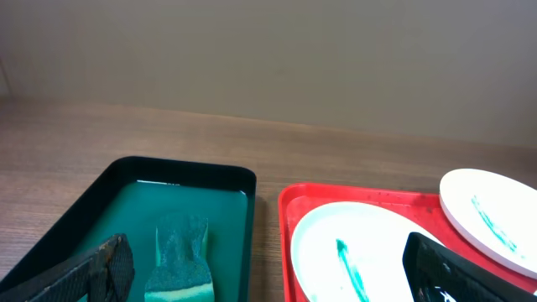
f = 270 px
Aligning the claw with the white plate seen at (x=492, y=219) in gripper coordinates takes 309 mm to the right and 176 mm down.
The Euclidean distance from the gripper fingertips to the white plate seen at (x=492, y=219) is 421 mm.
